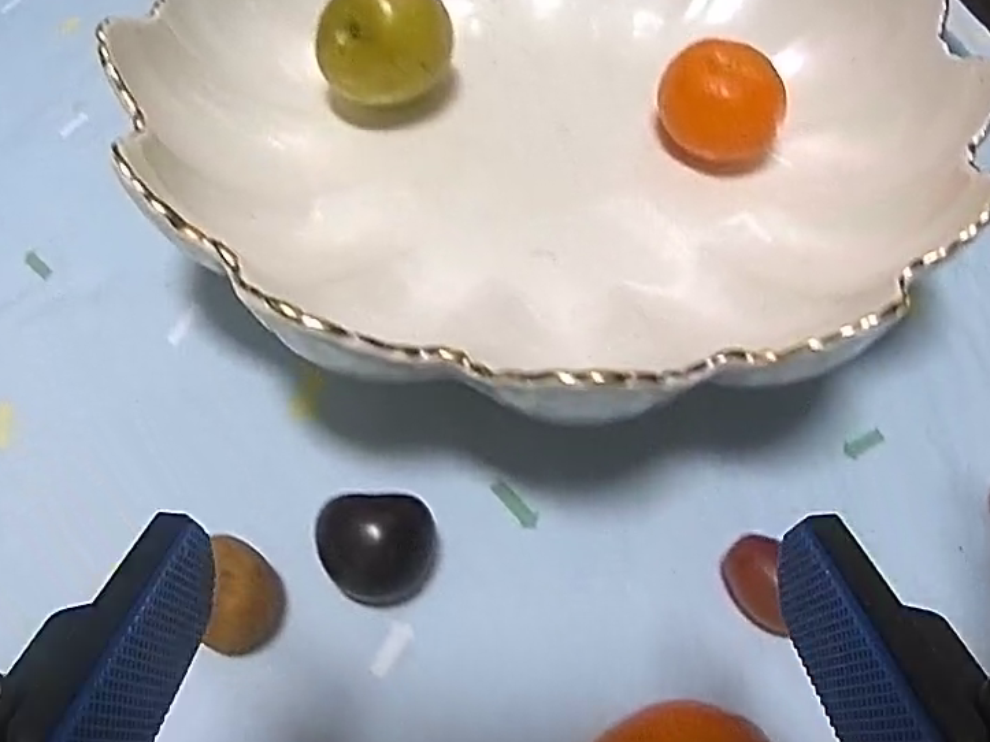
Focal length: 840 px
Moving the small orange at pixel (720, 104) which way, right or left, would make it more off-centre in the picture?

Right.

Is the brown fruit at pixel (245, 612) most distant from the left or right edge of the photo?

Right.

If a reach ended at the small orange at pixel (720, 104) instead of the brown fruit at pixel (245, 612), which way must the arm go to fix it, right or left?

Left.

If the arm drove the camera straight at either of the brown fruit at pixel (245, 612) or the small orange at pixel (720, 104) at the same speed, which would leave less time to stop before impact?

The brown fruit.

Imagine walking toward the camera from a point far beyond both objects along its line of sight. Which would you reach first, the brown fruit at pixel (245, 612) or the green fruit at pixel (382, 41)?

The green fruit.

